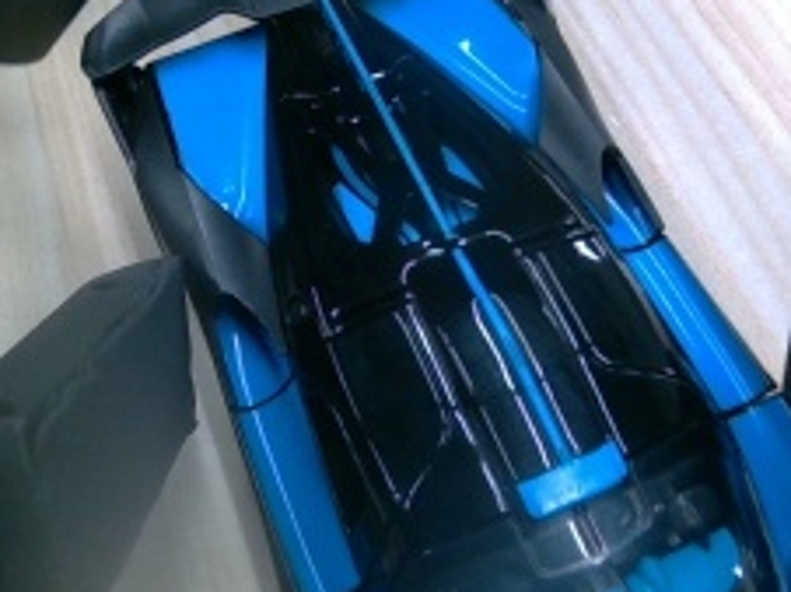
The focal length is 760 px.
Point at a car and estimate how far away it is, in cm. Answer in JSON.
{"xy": [551, 502], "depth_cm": 8.2}
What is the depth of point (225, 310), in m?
0.090
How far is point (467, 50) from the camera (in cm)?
11.0
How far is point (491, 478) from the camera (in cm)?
8.3
